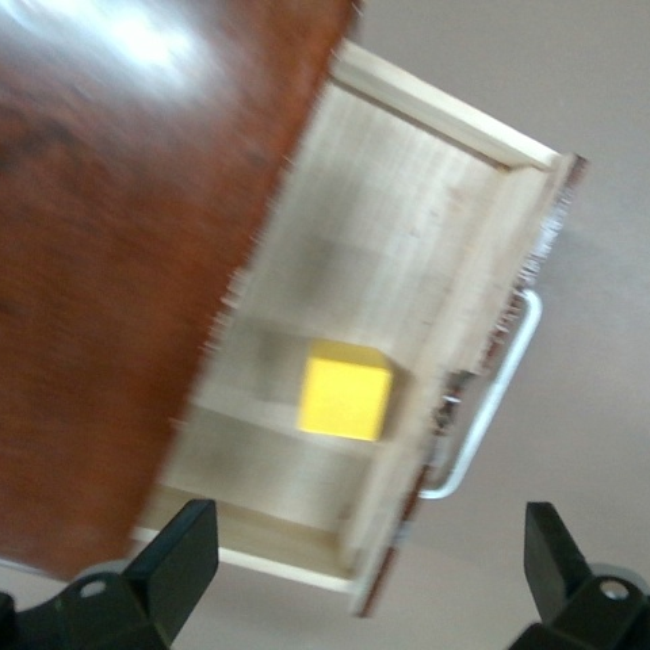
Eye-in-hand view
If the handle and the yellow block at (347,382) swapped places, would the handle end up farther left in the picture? yes
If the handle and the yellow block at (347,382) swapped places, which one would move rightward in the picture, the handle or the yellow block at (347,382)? the yellow block
